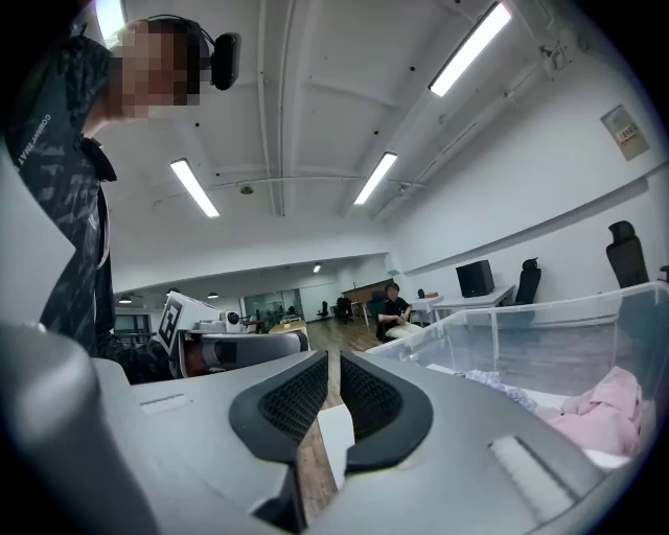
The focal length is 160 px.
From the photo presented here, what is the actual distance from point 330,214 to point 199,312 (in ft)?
13.830

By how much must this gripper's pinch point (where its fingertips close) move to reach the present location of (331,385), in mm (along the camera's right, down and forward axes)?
(-27, 1556, 1856)

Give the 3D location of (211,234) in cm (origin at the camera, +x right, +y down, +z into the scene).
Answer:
(-285.6, -87.2, 308.8)

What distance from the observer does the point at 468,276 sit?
1.969 m

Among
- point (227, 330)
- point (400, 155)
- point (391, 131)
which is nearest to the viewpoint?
point (227, 330)

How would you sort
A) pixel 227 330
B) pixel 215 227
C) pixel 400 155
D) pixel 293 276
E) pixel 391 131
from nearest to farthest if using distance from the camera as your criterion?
pixel 227 330 < pixel 391 131 < pixel 400 155 < pixel 215 227 < pixel 293 276

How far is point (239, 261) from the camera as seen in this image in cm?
321.0

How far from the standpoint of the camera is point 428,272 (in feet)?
11.252

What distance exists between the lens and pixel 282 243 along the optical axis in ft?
11.735

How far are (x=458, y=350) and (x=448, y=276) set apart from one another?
3145 millimetres

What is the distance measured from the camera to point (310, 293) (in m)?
5.751

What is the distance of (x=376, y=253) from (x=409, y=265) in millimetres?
923

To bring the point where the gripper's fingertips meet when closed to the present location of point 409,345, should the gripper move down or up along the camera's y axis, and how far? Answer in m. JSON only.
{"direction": "down", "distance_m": 0.156}

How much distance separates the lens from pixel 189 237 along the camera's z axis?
2899 millimetres

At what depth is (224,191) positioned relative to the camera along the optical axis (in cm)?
262.5

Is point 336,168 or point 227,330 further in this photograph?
point 336,168

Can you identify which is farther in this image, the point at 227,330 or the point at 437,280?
the point at 437,280

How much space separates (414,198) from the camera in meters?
3.248

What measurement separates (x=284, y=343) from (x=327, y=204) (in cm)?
406.9

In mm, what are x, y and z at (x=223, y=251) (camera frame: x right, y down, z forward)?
(-2509, -467, 3124)

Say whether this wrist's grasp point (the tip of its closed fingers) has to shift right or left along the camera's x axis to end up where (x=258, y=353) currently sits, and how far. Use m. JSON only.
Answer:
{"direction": "left", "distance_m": 0.061}

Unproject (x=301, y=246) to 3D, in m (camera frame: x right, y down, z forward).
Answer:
(-0.783, -0.618, 3.698)

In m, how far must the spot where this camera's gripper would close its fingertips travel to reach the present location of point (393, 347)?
0.364

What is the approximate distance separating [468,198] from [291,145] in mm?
2985

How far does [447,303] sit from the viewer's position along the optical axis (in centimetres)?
210.2

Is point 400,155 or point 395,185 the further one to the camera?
point 395,185

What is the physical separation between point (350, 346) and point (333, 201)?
354.7 cm
